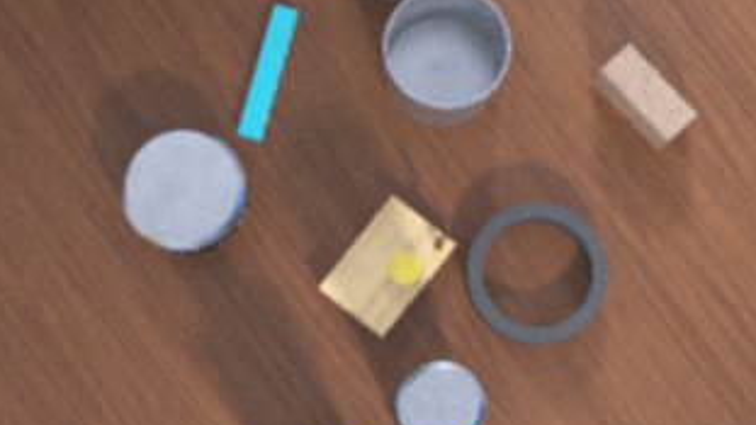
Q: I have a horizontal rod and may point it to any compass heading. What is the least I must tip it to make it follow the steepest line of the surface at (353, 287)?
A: 0°
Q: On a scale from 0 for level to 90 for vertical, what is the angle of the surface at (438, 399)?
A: 0°
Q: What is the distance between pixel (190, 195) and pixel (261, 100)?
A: 8.9 cm
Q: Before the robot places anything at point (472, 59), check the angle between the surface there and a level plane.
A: 0°
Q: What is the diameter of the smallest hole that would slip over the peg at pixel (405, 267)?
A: 2.3 cm
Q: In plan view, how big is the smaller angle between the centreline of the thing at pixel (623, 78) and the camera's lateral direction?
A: 48°
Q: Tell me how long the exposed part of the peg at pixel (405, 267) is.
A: 0.8 cm
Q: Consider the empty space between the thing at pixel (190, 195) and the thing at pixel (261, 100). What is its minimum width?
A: 1.3 cm
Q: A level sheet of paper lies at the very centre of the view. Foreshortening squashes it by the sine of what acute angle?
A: 81°
